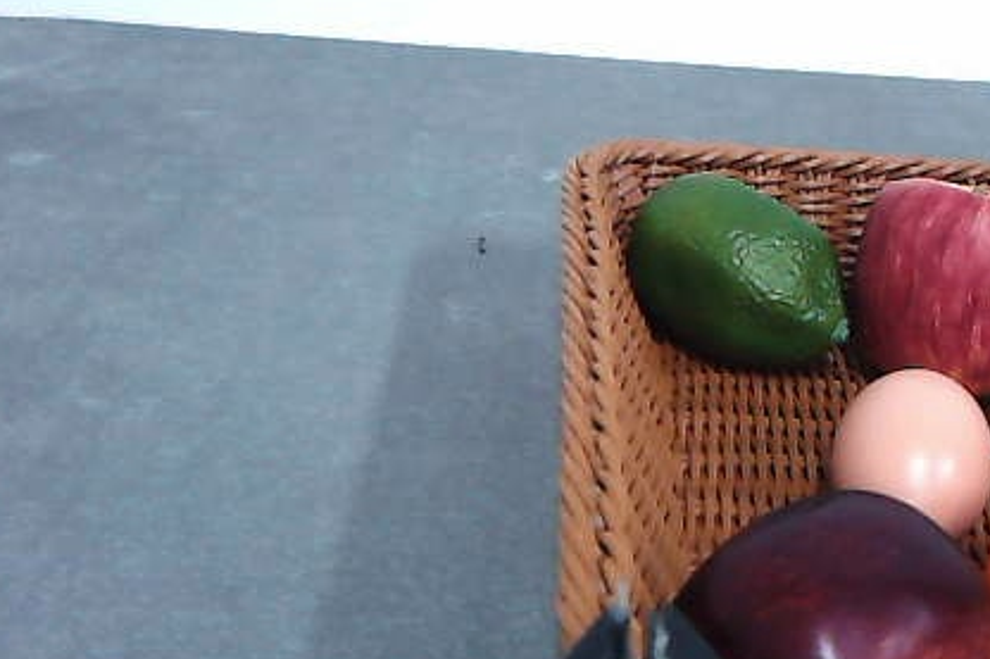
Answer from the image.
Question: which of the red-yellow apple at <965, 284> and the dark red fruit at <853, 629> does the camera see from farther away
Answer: red-yellow apple

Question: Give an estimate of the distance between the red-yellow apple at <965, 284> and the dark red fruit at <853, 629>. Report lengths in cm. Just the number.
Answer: 16.6

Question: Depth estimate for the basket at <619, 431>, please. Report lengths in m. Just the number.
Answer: 0.258

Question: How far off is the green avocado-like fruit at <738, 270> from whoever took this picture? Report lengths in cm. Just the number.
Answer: 34.9

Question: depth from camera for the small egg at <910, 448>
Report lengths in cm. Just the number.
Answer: 28.4

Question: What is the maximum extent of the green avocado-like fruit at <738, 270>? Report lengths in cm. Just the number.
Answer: 8.3

